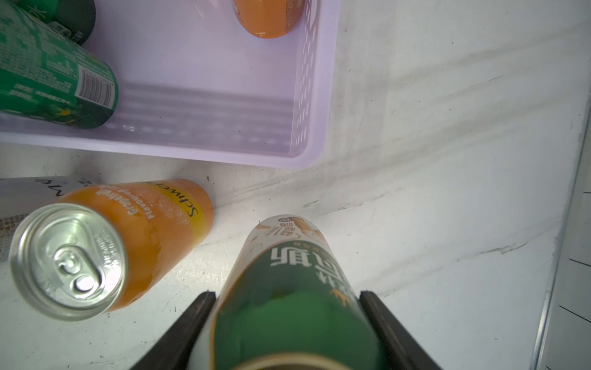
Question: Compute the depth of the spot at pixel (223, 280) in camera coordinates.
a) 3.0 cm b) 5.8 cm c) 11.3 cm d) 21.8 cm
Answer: d)

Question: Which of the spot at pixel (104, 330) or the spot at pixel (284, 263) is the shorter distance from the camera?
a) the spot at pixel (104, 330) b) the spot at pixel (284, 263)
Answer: b)

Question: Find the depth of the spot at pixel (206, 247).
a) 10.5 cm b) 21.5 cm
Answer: b)

